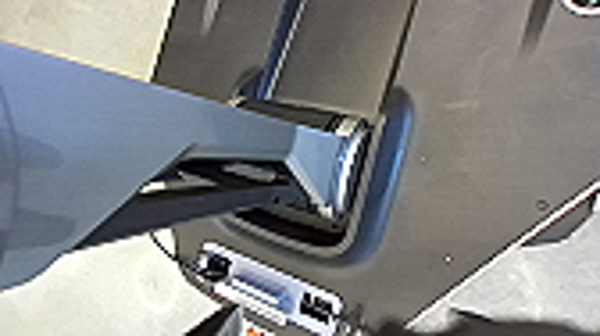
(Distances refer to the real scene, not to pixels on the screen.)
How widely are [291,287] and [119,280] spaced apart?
840mm

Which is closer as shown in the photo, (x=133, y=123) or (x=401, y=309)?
(x=133, y=123)

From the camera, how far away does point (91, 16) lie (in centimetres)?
104.3

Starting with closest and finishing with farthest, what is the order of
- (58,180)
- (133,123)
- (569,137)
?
(58,180) → (133,123) → (569,137)

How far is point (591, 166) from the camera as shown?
1.035 ft

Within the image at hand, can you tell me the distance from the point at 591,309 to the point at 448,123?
45.9 centimetres

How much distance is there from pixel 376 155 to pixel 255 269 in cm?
24.0

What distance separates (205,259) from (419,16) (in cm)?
45.0

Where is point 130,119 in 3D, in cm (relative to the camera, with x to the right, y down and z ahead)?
(-7.0, -2.0, 13.4)

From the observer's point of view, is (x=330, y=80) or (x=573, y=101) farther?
(x=330, y=80)

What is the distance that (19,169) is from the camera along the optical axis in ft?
0.331

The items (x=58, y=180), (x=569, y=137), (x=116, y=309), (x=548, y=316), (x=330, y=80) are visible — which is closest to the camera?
(x=58, y=180)

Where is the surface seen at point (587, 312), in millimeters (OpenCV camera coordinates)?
(477, 240, 533)

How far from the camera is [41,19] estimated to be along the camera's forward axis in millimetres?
1166

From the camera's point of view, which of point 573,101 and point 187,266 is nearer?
point 573,101

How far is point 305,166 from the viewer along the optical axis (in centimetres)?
29.5

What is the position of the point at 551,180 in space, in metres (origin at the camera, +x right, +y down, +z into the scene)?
(0.256, 0.013, 0.327)

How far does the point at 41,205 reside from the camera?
11.0cm

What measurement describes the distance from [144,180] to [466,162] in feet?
1.088

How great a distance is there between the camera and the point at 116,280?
3.376 ft

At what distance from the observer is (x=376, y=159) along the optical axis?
1.191ft

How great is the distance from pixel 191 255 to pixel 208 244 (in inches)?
2.02

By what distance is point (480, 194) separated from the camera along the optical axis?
1.146ft
